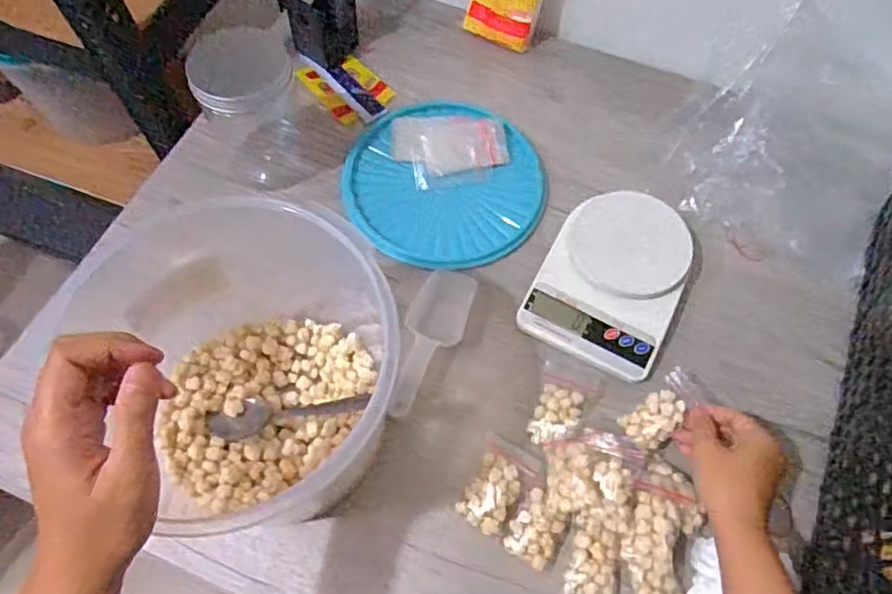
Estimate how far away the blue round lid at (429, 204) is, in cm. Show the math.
Edge pixels: (339, 185), (548, 186)
True size ≈ 21.7 cm
Size in pixels = √((548 − 339)² + (186 − 185)²) = 209 px
Focal length ≈ 590 px
Depth = focal length × true size ÷ size in pixels = 590 × 21.7 ÷ 209 = 61.3 cm
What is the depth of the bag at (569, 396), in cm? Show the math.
Edge pixels: (565, 361), (542, 444)
True size ≈ 7.5 cm
Size in pixels = √((565 − 542)² + (444 − 361)²) = 86 px
Depth = focal length × true size ÷ size in pixels = 590 × 7.5 ÷ 86 = 51.5 cm
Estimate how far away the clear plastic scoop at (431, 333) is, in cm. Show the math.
Edge pixels: (451, 271), (405, 415)
True size ≈ 13.4 cm
Size in pixels = √((451 − 405)² + (415 − 271)²) = 151 px
Depth = focal length × true size ÷ size in pixels = 590 × 13.4 ÷ 151 = 52.4 cm
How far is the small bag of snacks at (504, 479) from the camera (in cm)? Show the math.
Edge pixels: (521, 447), (481, 531)
True size ≈ 7.7 cm
Size in pixels = √((521 − 481)² + (531 − 447)²) = 93 px
Depth = focal length × true size ÷ size in pixels = 590 × 7.7 ÷ 93 = 48.8 cm
